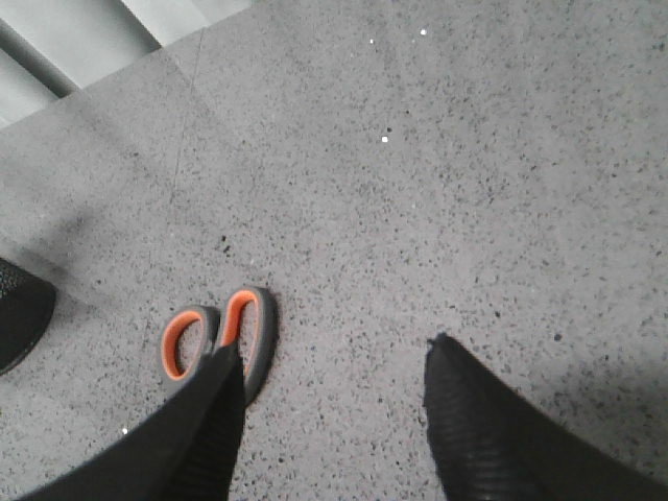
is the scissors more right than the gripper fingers no
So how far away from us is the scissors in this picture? 30.2 cm
